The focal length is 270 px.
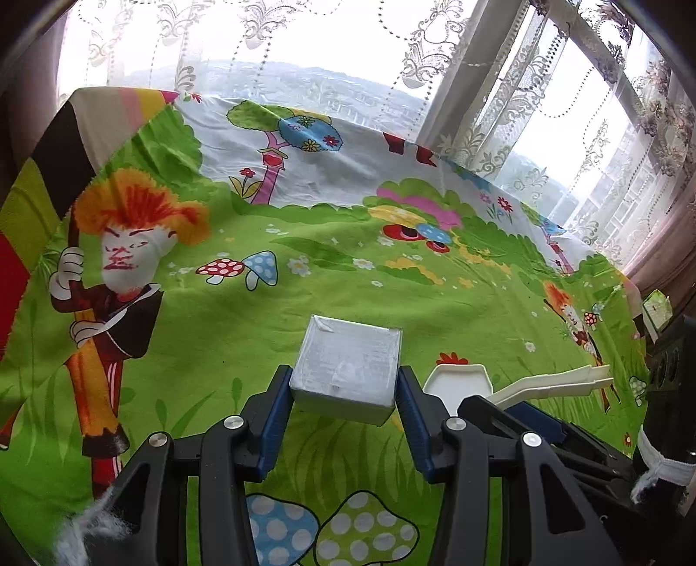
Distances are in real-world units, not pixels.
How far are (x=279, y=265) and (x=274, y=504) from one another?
162 millimetres

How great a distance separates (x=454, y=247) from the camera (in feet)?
1.091

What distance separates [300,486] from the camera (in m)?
0.113

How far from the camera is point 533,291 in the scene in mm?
335

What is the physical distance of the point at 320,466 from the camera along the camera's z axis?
124 millimetres

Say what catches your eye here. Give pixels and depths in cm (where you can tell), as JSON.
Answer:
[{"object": "scoop", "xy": [461, 383]}, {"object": "white box", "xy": [348, 370], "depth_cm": 11.0}, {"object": "printed cartoon cloth", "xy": [305, 305], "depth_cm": 19.4}]

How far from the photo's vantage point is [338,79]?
12.59 inches

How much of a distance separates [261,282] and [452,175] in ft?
1.336

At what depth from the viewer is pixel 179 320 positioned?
141 millimetres

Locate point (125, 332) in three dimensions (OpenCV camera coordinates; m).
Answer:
(-0.126, 0.018, 0.117)

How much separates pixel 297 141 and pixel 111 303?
12.00 inches

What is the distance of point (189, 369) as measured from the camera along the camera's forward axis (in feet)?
0.437

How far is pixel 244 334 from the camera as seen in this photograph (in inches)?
6.41

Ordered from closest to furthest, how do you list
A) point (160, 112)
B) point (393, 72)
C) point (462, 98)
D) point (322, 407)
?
point (322, 407) < point (160, 112) < point (393, 72) < point (462, 98)

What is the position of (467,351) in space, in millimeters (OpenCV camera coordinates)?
(108, 43, 211)

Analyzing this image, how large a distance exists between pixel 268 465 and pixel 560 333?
396mm

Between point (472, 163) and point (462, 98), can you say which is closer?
point (462, 98)

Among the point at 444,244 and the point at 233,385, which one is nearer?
the point at 233,385
